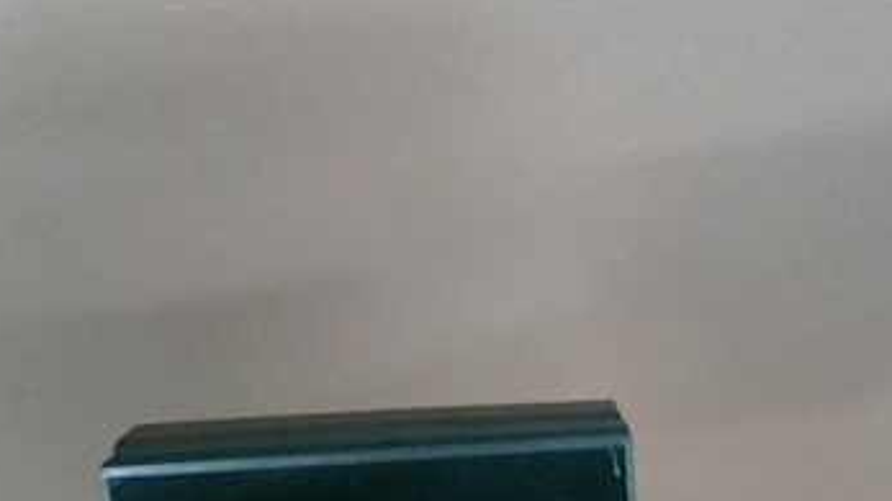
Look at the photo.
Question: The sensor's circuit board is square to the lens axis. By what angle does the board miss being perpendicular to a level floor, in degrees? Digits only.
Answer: 72

